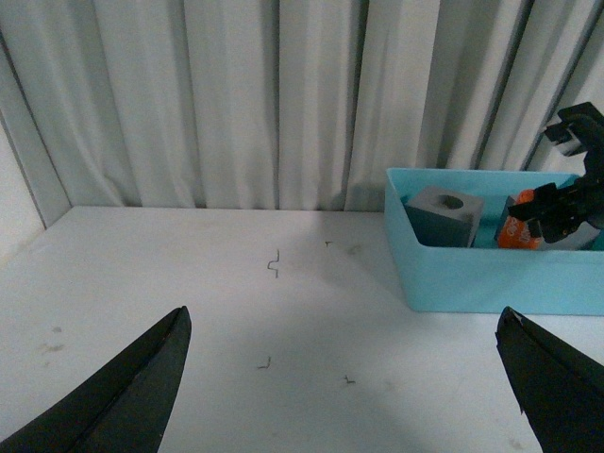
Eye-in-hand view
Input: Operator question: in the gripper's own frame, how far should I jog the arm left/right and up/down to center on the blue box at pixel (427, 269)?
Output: The in-plane displacement from the gripper axis to the blue box at pixel (427, 269) amounts to 5.3 inches right and 7.2 inches down.
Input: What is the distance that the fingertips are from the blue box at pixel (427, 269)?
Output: From the end effector fingertips to the blue box at pixel (427, 269) it is 14.0 inches.
